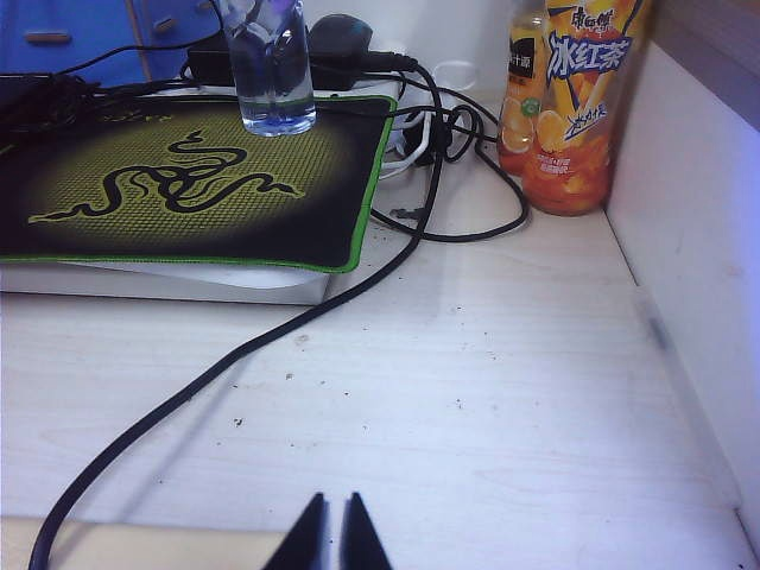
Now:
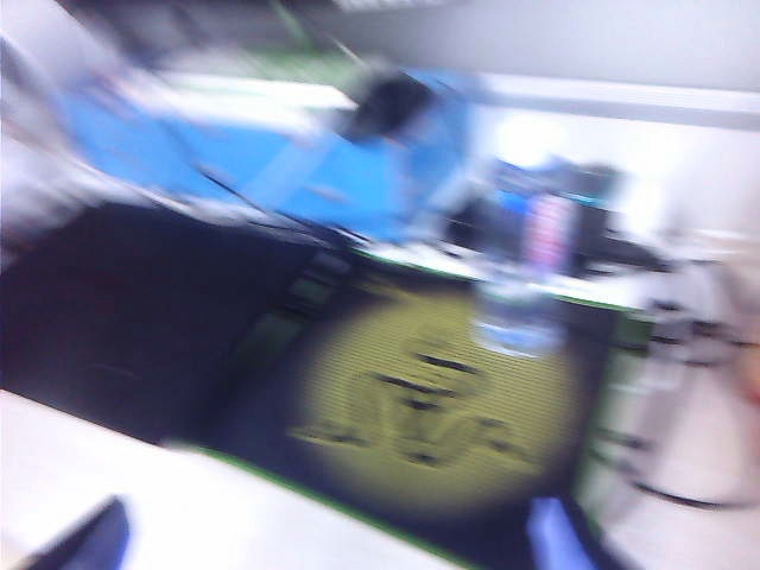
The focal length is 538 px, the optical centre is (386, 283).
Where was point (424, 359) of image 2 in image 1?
[177, 151]
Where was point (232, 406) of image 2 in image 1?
out of view
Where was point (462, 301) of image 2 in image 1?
[218, 113]
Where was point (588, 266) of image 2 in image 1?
[350, 84]
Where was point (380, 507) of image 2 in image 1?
[121, 248]
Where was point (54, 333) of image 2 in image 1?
out of view
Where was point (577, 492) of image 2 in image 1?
[348, 200]
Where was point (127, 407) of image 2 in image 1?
out of view
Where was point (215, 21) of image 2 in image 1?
out of view
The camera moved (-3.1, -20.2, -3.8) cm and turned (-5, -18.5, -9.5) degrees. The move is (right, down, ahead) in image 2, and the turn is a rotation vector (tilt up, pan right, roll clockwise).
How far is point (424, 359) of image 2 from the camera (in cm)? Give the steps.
In image 1: (177, 151)
Lens distortion: small
Without the rotation = (177, 151) rotated by (5, 18.5, 9.5) degrees = (384, 92)
Shift in y = 92 - 359 = -267 px
Pixels from centre = 92 - 283 = -191 px
Depth = (focal length * move down - pixels from centre * move ahead) / shift = (538 * (-20.2) - (-191) * (-3.8)) / (-267) = (-10867.6 - 725.8) / (-267) = -11593.4 / (-267) = 43.4 cm
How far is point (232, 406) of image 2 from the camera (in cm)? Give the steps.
In image 1: out of view, so can't triangulate
Depth ≈ 41.8 cm
